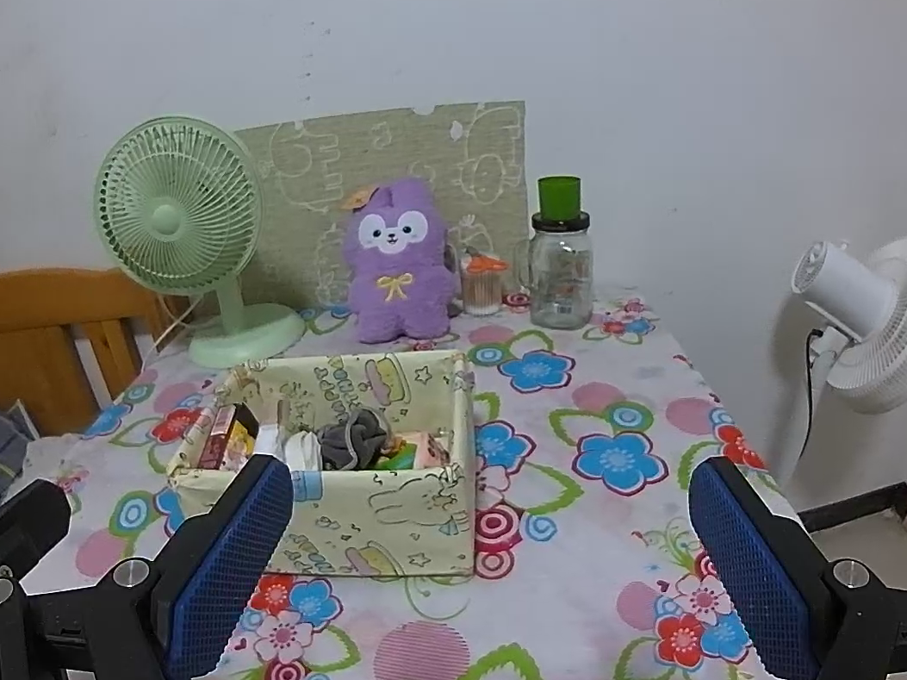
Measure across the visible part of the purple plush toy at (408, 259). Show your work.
Actual size ~ 12.5 cm
Opposite edges: (348, 265), (445, 257)
Size in the image = sqrt((445 - 348)**2 + (265 - 257)**2) = 97 px
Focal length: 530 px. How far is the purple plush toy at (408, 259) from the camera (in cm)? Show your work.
Depth = focal length * actual size / size in the image = 530 * 12.5 / 97 = 68.3 cm
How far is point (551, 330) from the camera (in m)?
0.67
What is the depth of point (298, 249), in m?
0.76
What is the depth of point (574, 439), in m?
0.46
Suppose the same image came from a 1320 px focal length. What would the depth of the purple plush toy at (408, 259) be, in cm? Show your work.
Depth = focal length * actual size / size in the image = 1320 * 12.5 / 97 = 170.1 cm
